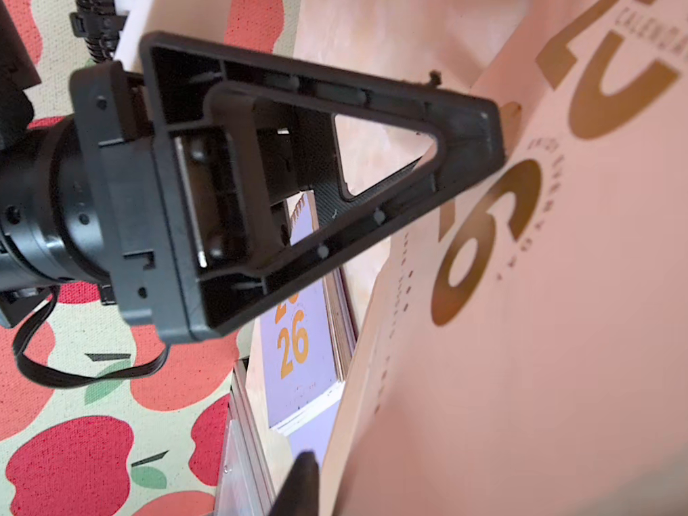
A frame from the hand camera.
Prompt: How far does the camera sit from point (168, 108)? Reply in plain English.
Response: Roughly 10.6 cm.

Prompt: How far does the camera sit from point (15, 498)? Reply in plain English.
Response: Close to 58.2 cm.

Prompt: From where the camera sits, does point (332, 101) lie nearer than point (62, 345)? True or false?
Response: true

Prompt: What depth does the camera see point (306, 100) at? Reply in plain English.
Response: Looks like 10.5 cm.

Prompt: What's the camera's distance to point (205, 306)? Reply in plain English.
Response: Its depth is about 11.2 cm.

